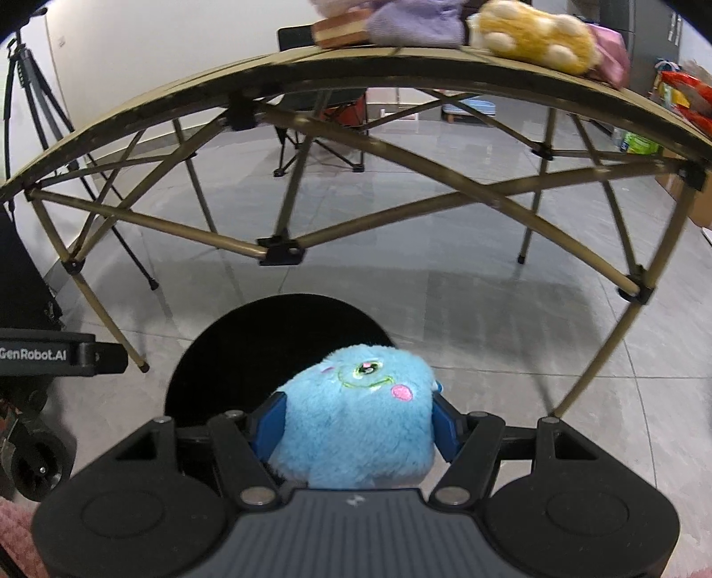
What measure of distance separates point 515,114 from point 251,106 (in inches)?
95.60

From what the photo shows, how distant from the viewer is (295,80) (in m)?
0.141

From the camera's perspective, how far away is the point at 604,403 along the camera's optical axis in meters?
0.489

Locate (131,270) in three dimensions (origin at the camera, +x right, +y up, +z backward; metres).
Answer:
(-0.722, 0.163, -0.865)

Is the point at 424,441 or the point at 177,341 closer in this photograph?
the point at 424,441

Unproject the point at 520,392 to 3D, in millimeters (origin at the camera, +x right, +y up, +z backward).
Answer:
(290, -127, -529)

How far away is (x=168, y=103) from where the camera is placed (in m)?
0.152

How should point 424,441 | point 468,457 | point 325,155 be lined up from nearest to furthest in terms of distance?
point 468,457 → point 424,441 → point 325,155

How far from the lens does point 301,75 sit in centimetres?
13.8

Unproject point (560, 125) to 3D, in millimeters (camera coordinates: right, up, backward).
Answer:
(1497, 1449, -1784)

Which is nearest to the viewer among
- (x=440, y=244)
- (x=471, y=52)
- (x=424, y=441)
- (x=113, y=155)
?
(x=424, y=441)

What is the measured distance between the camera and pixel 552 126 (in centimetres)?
47.3

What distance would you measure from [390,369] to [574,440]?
7.9 cm

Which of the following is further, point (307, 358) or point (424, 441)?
point (307, 358)

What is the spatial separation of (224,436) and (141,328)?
79.2 cm

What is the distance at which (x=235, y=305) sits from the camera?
2.348 feet

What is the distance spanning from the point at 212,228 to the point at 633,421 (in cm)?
110.0

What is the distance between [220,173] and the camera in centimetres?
126.4

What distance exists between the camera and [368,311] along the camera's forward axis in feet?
2.218

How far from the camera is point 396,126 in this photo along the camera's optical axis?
59.00 inches

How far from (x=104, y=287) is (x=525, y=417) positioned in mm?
1173

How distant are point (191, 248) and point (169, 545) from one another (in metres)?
1.012

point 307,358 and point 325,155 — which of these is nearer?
point 307,358
